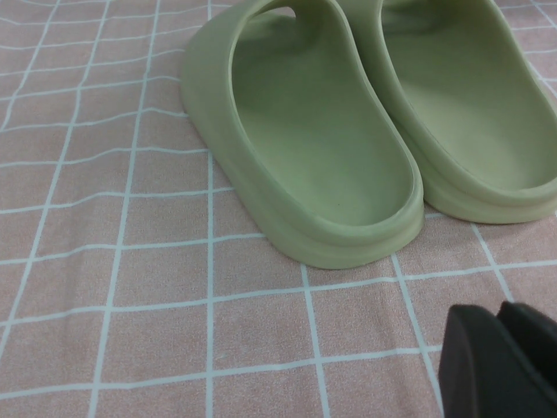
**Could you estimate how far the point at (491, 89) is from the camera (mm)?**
323 mm

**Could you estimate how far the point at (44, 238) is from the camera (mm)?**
286 mm

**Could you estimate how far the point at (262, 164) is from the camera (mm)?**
268 mm

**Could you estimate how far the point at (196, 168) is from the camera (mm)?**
321 mm

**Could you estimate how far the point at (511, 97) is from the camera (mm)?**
312 mm

